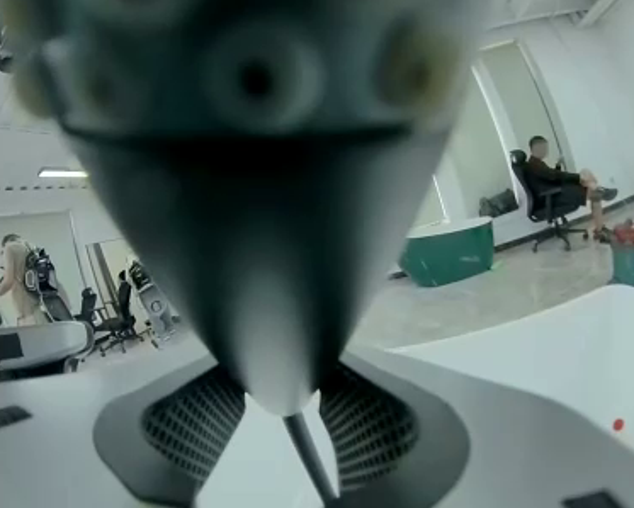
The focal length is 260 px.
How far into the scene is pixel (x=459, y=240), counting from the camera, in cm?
264.7

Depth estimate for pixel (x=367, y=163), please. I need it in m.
0.060

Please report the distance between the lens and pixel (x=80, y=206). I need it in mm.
3635

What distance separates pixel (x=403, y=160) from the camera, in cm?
6.5

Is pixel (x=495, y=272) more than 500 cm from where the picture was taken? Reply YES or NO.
NO

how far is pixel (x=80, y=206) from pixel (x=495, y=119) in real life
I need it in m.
7.017

